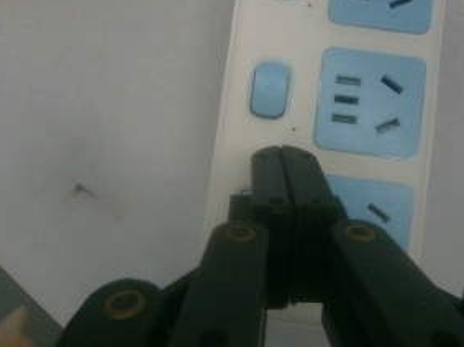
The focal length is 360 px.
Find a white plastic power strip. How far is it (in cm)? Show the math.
Position in the image: (286, 31)
Edge pixels: (225, 85), (434, 107)
Span in pixels = √((434 - 225)² + (107 - 85)²) = 210 px
Actual span ≈ 6.8 cm
Depth = focal length · actual span / span in pixels = 360 · 6.8 / 210 = 11.7 cm
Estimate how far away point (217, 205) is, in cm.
11.5
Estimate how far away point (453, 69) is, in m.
0.145
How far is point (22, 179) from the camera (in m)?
0.144
